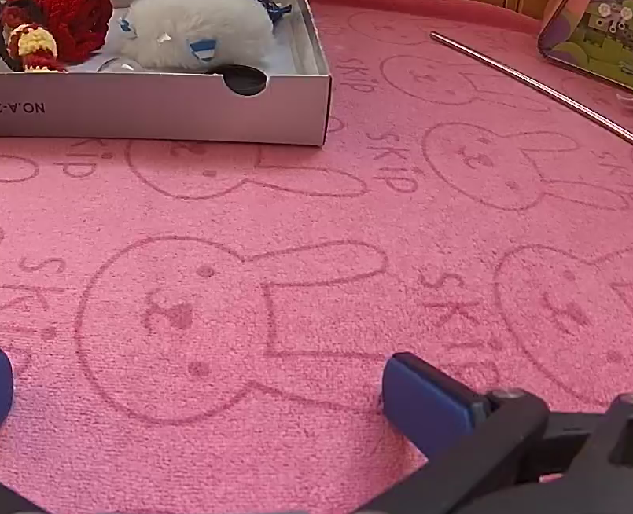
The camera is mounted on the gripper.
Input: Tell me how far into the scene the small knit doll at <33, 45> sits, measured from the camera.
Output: It's about 26.9 centimeters away.
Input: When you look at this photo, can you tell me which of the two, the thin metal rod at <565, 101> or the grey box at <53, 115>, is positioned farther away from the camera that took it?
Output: The thin metal rod, I'd say.
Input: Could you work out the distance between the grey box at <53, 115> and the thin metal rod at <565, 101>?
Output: It comes to 30.6 centimeters.
